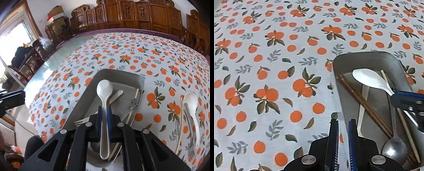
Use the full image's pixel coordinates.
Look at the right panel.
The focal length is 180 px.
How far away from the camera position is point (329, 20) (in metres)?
0.454

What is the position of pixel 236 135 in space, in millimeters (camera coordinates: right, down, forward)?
(-144, 85, 280)

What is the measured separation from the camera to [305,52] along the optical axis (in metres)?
0.386

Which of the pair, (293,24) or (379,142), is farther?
(293,24)

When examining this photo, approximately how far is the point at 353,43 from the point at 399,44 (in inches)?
4.70

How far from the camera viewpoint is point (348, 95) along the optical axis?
319mm

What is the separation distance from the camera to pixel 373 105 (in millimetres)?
306

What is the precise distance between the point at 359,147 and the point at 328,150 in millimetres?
17

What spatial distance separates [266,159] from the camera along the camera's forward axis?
0.259m

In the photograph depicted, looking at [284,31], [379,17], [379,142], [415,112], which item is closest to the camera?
[415,112]

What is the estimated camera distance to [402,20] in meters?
0.466

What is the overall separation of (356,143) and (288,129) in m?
0.210

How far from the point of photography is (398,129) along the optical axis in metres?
0.279

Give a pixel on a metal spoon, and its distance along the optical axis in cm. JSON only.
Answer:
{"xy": [392, 149], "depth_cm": 24.4}

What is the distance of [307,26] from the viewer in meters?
0.439

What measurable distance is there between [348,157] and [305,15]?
1.231 feet

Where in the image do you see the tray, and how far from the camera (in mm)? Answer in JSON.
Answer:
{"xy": [365, 57], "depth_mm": 318}

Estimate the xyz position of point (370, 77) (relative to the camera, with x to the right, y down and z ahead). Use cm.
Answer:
(7.4, -1.1, 25.0)

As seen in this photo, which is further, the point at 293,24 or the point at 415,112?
the point at 293,24

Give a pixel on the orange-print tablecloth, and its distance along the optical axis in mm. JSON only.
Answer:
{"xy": [286, 45], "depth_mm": 399}
